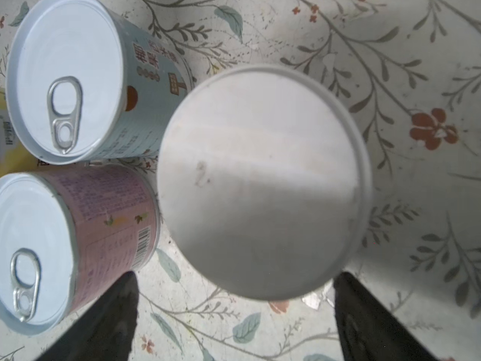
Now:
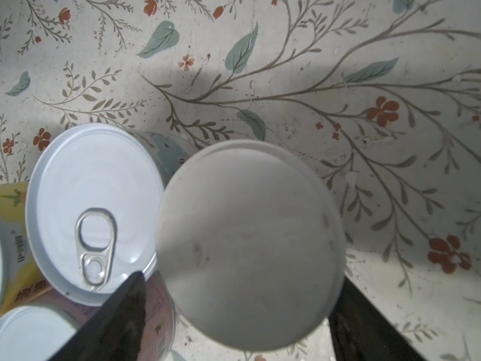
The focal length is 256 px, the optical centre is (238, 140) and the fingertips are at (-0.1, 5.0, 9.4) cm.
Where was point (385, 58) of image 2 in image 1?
out of view
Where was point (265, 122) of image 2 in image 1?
[242, 15]
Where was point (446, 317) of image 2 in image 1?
[428, 196]
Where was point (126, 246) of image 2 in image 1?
[91, 108]
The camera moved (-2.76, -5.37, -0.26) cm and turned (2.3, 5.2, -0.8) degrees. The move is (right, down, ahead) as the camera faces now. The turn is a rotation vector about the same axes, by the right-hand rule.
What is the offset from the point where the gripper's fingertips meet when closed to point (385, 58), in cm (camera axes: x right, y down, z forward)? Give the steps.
Same point in image 1: out of view, so can't triangulate
Depth by eye ≈ 14.4 cm
Right of the camera ≈ 8.4 cm
Down from the camera ≈ -4.3 cm
From the fingertips = (right, down, depth) − fingertips = (8.4, -4.3, 14.4) − (-0.1, 5.0, 9.4) = (8.5, -9.3, 5.0) cm
Would the fingertips close on that exact spot? no
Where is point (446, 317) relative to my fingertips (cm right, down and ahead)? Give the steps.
Same point in image 1: (428, 196)
Lens distortion: small
Without the rotation = (428, 196) rotated by (-2.3, -5.2, 0.8) degrees = (395, 206)
Shift in y = 206 − 317 = -111 px
Pixels from centre = 206 − 140 = 66 px
Depth = (focal length × move down − pixels from centre × move ahead) / shift = (256 × (-5.37) − 66 × (-0.26)) / (-111) = (-1374.72 − (-17.16)) / (-111) = -1357.56 / (-111) = 12.2 cm
Right of the camera ≈ 10.0 cm
Down from the camera ≈ 7.9 cm
From the fingertips = (right, down, depth) − fingertips = (10.0, 7.9, 12.2) − (-0.1, 5.0, 9.4) = (10.1, 2.9, 2.8) cm
Would the fingertips close on that exact spot? no
